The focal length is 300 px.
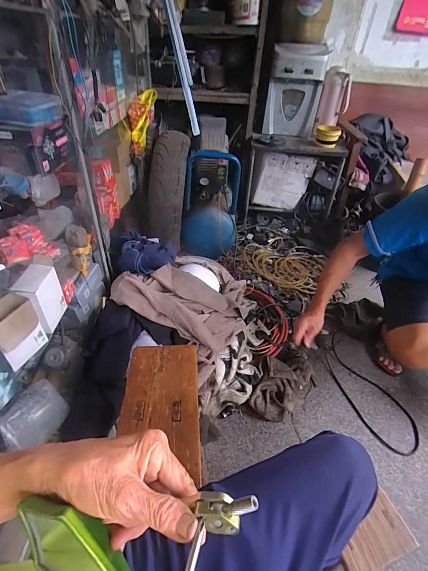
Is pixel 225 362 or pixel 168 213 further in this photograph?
pixel 168 213

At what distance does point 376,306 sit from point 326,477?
4.142 ft

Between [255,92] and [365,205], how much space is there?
0.976 meters

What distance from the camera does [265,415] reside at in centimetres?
96.2

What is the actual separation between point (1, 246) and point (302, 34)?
82.97 inches

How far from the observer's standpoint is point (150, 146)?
1396mm

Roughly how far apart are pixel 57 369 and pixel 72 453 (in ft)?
2.344

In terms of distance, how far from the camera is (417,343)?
82.2 cm

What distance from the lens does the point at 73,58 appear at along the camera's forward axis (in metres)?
0.791

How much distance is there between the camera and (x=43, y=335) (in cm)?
64.8

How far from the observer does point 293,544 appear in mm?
316

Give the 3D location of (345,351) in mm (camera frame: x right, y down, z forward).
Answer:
(543, 271, 1227)

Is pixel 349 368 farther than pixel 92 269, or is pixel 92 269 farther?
pixel 349 368

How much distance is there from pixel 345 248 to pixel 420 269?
0.303 meters

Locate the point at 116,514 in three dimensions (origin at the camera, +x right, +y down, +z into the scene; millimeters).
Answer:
(-71, 167, 216)

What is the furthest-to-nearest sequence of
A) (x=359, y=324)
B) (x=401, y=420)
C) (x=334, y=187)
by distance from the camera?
(x=334, y=187), (x=359, y=324), (x=401, y=420)

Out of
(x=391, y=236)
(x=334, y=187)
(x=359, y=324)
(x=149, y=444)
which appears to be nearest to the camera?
(x=149, y=444)

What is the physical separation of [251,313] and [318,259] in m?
0.668

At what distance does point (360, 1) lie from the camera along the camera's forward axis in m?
1.934

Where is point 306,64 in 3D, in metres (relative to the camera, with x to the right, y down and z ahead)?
(0.545, -1.298, 1.748)

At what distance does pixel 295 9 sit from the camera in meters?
1.682

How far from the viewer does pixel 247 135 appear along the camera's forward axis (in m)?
1.870

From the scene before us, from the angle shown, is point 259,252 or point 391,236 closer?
point 391,236
